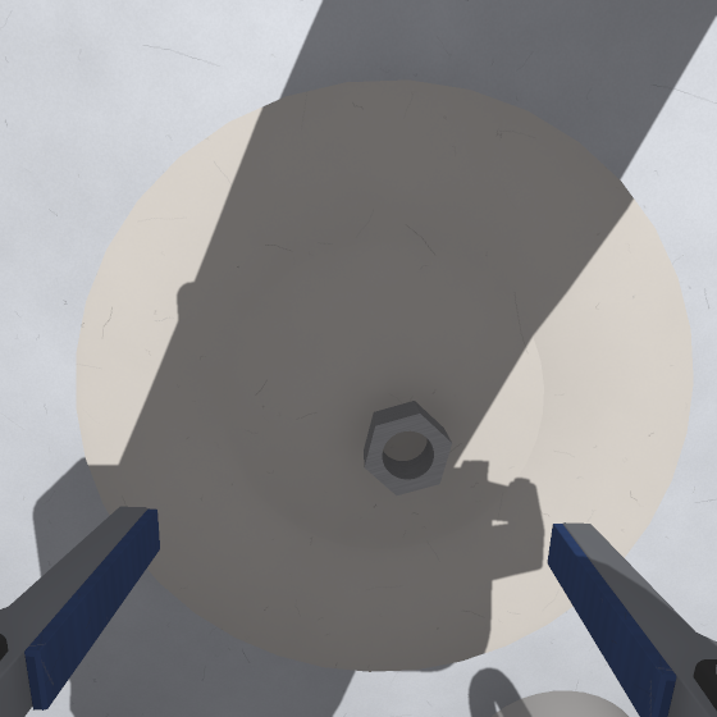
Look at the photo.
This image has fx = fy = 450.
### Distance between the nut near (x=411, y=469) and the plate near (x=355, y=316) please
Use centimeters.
6

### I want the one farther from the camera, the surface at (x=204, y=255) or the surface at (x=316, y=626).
surface at (x=316, y=626)

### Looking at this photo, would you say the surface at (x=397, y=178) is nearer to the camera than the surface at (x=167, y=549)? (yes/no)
yes

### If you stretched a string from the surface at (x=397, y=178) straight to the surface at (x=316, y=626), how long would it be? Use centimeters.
16

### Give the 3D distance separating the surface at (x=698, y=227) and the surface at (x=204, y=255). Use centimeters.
16

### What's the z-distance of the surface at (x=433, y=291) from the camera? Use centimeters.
15

